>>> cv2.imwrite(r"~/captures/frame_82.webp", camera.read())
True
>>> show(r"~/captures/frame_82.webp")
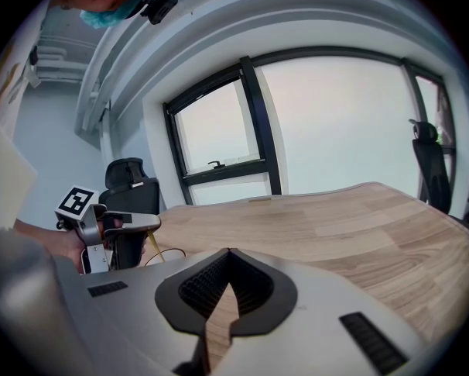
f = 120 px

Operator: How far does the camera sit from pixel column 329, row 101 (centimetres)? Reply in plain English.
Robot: Pixel column 329, row 101 sits about 59.5 centimeters away.
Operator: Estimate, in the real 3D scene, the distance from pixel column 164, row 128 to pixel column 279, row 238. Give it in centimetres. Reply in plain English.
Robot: 129.7 centimeters
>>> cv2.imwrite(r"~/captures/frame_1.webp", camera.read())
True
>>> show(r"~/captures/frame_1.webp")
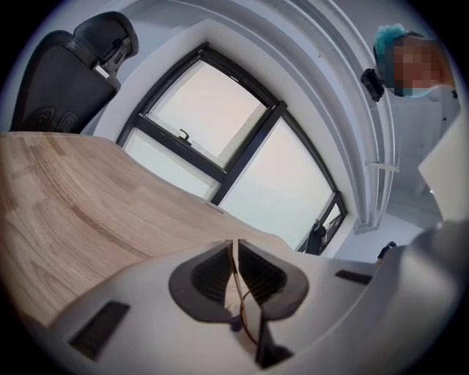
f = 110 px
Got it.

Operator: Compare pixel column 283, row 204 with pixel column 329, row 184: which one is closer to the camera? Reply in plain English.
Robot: Pixel column 283, row 204 is the nearer one.
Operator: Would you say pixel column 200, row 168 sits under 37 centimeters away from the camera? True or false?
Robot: false
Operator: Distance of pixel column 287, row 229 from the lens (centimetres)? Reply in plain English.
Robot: About 130.6 centimeters from the camera.
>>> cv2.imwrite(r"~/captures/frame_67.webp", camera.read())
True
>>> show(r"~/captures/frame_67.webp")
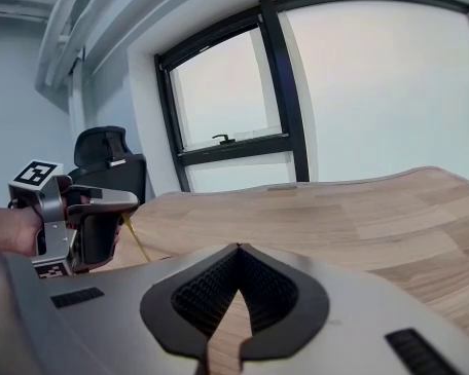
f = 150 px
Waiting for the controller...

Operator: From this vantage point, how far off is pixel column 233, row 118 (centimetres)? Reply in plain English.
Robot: 93.4 centimeters, roughly.
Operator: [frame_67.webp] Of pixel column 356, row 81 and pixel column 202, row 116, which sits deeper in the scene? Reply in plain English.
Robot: I think pixel column 202, row 116.
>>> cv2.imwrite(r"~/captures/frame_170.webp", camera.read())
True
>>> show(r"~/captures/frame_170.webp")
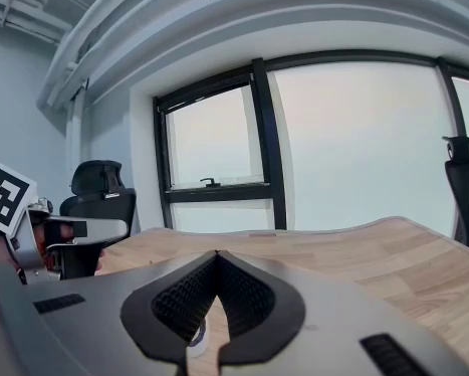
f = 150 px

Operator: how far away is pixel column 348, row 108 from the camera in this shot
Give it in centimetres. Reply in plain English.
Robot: Pixel column 348, row 108 sits about 77.6 centimeters away.
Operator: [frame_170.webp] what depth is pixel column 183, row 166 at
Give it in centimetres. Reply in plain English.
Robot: Its depth is about 115.9 centimeters.
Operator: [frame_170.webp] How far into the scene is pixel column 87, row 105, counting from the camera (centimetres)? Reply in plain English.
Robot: Depth: 99.9 centimeters.
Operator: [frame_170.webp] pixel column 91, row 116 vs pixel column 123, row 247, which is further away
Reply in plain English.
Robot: It's pixel column 91, row 116.
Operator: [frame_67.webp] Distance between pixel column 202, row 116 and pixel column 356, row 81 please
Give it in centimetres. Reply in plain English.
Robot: Close to 99.6 centimeters.
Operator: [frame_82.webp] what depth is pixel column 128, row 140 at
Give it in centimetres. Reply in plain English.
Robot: The camera is 93.6 centimeters from pixel column 128, row 140.
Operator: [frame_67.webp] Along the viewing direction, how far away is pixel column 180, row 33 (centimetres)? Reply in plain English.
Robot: It's 71.6 centimeters away.
